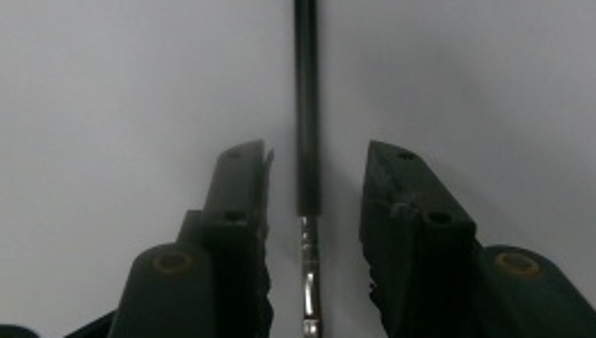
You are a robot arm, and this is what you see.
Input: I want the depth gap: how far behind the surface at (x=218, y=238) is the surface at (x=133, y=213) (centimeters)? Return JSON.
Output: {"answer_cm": 4.7}
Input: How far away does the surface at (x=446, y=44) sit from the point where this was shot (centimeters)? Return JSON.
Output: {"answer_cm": 12.4}
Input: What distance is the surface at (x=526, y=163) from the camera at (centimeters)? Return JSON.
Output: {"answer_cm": 12.4}
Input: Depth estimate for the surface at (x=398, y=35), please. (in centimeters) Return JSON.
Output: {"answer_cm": 12.4}
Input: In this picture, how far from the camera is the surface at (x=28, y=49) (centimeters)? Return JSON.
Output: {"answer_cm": 12.1}
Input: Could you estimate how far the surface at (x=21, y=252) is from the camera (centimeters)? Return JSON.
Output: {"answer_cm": 12.0}
